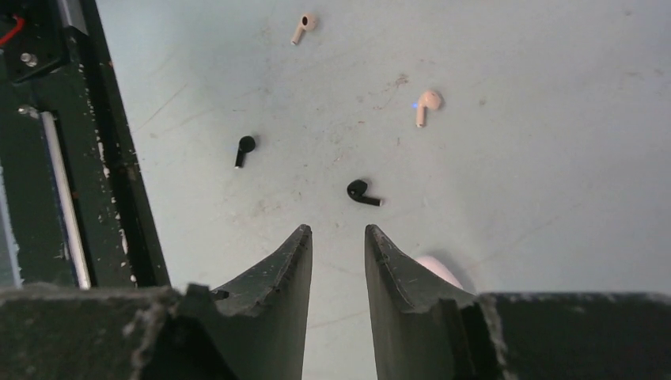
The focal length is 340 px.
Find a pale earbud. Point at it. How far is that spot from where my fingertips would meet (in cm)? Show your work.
Where the fingertips would meet: pixel (336, 231), depth ≈ 14.9 cm
Pale earbud: pixel (430, 100), depth ≈ 28.9 cm
Ahead = object depth - fingertip depth = 28.9 - 14.9 = 14.0 cm
Right of the fingertips ≈ 7.9 cm
Down from the fingertips ≈ -9.4 cm
Distance = √(ahead² + right² + down²) = √(14.0² + 7.9² + (-9.4)²) = 18.6 cm
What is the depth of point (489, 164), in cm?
28.0
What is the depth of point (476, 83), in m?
0.290
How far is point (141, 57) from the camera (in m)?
0.352
